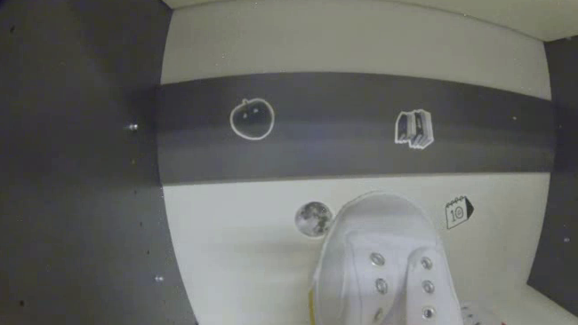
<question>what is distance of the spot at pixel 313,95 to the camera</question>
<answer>About 226 millimeters.</answer>
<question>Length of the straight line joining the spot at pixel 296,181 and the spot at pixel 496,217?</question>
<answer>219 millimeters or so.</answer>
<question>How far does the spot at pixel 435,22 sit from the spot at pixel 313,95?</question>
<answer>Close to 147 millimeters.</answer>
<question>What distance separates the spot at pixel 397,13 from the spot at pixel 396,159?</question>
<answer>My estimate is 157 millimeters.</answer>
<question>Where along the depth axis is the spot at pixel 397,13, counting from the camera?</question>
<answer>About 215 millimeters.</answer>
